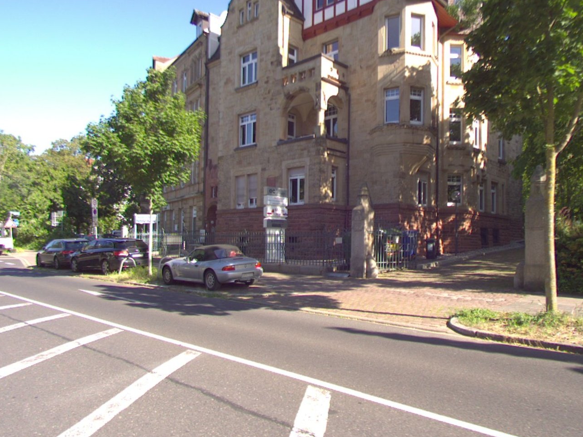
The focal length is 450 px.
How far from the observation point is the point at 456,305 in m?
10.8

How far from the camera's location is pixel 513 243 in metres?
31.9

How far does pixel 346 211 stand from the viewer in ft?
76.4

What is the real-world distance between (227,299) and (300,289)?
2.85 m

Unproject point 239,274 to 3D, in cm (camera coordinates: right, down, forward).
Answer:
(-148, 159, 1324)

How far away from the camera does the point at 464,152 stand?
2433 cm

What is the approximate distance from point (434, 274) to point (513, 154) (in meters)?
19.6

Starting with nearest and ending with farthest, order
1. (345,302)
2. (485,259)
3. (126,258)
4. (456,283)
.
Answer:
1. (345,302)
2. (456,283)
3. (126,258)
4. (485,259)

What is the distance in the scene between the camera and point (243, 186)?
26.8 metres

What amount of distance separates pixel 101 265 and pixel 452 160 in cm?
1818

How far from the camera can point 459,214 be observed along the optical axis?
24.2 metres

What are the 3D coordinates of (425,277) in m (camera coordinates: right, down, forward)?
(4.98, 2.12, 16.38)

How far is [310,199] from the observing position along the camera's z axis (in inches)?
890

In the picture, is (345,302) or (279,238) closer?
(345,302)

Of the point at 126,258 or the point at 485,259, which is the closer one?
the point at 126,258

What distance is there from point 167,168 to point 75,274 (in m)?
8.03

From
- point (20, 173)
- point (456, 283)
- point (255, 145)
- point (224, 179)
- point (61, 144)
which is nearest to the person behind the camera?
point (456, 283)

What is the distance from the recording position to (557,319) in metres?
7.36

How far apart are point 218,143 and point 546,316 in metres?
26.2

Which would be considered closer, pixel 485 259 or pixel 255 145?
pixel 485 259

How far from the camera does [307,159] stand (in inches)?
901

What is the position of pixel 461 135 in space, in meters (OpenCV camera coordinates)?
(10.82, -5.11, 28.10)

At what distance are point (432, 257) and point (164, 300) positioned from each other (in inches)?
465
